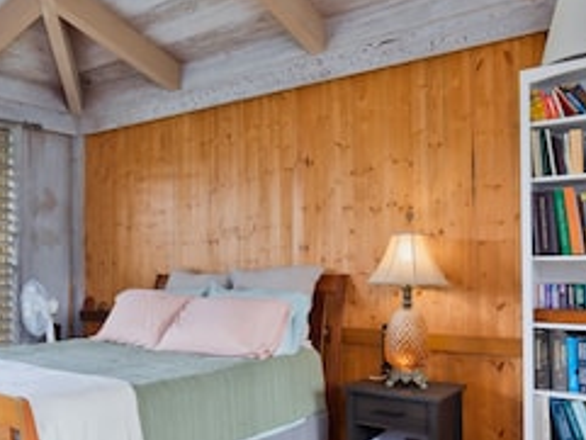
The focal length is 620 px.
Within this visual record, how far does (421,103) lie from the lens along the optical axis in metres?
3.61

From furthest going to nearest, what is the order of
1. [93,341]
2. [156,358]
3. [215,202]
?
[215,202] → [93,341] → [156,358]

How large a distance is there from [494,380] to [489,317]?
324mm

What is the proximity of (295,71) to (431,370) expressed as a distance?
6.38ft

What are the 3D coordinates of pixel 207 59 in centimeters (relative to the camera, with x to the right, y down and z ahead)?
(-63, -111, 438)

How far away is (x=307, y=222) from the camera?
3.97m

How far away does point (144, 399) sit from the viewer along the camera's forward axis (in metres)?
2.31

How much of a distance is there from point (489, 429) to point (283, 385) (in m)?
1.09

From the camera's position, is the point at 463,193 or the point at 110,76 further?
the point at 110,76

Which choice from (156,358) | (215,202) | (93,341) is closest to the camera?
(156,358)

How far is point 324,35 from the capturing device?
388 cm

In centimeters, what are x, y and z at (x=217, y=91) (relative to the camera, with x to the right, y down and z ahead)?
(-55, -87, 428)

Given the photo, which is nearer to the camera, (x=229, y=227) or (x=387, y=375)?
(x=387, y=375)

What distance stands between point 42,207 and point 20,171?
35cm

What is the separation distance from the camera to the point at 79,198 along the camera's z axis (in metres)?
5.07

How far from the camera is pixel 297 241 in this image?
3996 millimetres

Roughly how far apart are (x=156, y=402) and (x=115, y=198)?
111 inches

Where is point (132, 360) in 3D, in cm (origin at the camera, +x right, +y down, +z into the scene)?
(-82, 71, 300)

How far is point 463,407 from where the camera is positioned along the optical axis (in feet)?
11.2

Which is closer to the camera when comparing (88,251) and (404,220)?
(404,220)

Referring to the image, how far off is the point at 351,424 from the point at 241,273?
1.23 meters

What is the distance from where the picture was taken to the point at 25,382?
2279mm

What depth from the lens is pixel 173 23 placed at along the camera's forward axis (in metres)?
4.08
